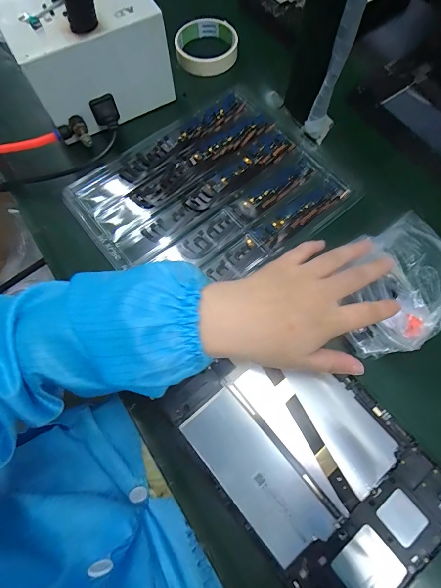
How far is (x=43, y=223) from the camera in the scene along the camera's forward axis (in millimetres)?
362

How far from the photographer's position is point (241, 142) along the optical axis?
1.288 ft

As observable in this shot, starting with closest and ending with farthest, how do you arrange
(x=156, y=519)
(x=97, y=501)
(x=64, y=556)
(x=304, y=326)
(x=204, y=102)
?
(x=304, y=326) → (x=64, y=556) → (x=97, y=501) → (x=156, y=519) → (x=204, y=102)

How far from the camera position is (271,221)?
361 millimetres

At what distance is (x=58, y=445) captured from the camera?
0.41 m

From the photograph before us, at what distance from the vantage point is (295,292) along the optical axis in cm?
22.3

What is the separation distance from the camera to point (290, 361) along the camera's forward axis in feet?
0.75

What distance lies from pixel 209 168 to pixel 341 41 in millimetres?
176

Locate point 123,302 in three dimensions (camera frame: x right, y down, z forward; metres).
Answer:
(-0.062, 0.006, 0.204)

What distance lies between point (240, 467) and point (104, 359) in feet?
0.49

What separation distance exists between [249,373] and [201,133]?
11.78 inches

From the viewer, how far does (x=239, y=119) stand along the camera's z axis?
403 millimetres

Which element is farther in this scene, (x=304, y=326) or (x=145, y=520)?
(x=145, y=520)

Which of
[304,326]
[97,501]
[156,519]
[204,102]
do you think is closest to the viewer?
[304,326]

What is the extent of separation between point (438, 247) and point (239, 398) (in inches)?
8.84

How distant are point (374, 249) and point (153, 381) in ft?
0.73

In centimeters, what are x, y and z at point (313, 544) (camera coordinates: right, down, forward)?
(7.2, 19.3, 24.5)

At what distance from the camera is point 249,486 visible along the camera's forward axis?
0.26 meters

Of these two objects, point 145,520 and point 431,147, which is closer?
point 145,520

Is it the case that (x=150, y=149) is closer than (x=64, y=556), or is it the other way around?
(x=64, y=556)

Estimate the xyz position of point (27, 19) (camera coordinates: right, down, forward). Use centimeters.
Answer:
(-20.0, -28.4, 32.9)

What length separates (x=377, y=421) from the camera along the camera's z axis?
272mm

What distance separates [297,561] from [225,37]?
0.63 meters
